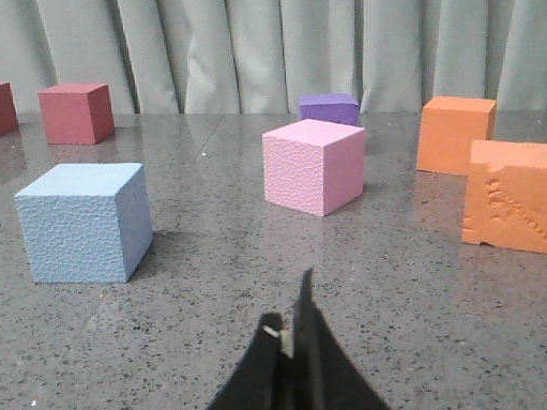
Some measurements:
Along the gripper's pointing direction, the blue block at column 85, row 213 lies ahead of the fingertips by 0.194 m.
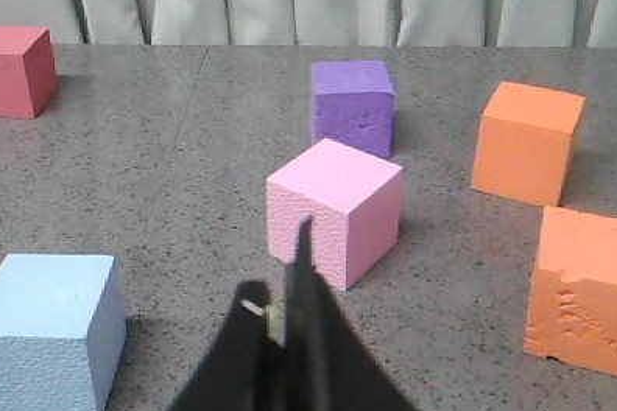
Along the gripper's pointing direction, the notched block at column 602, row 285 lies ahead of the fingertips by 0.236 m.
